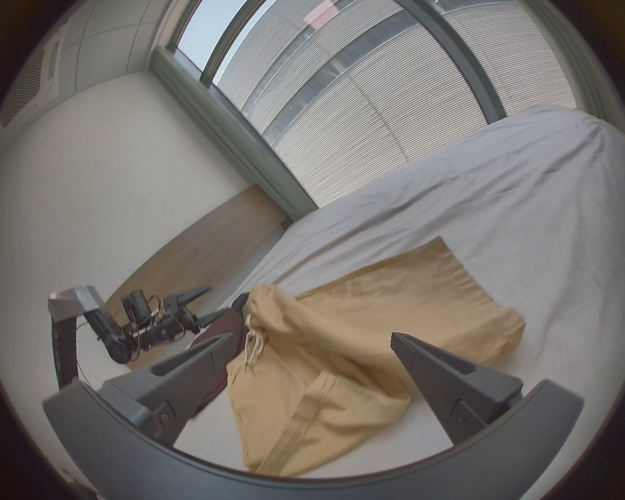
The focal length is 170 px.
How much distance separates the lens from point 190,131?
108.3 centimetres

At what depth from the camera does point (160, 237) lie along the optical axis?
2.634 feet

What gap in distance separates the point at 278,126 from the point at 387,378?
1479mm

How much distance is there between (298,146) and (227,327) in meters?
1.236

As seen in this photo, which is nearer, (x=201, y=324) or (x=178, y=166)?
(x=201, y=324)

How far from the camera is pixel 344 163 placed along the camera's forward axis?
1.094 meters

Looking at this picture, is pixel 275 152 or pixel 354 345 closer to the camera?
pixel 354 345

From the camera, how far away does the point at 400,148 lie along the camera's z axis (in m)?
0.880

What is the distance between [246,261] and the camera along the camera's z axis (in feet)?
3.597

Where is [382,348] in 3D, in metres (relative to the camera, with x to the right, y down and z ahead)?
(0.069, 0.096, 0.144)

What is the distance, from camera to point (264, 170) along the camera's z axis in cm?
119.3

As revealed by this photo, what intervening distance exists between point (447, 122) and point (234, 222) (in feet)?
4.928

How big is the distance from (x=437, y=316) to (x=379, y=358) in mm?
102

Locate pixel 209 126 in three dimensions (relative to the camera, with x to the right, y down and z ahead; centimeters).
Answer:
(-86.4, -104.2, 108.0)

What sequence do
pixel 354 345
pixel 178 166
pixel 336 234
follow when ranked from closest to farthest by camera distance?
1. pixel 354 345
2. pixel 336 234
3. pixel 178 166

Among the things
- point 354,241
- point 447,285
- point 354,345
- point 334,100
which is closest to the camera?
point 354,345

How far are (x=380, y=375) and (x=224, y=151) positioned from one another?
1674mm

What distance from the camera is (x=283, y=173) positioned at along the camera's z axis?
3.975 ft

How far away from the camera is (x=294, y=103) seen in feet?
3.092

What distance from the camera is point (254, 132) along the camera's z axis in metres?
1.154

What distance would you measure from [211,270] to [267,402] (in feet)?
2.924

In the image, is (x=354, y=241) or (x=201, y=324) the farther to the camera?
(x=354, y=241)

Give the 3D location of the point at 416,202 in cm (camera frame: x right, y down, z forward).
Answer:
(29.0, -13.4, 41.5)
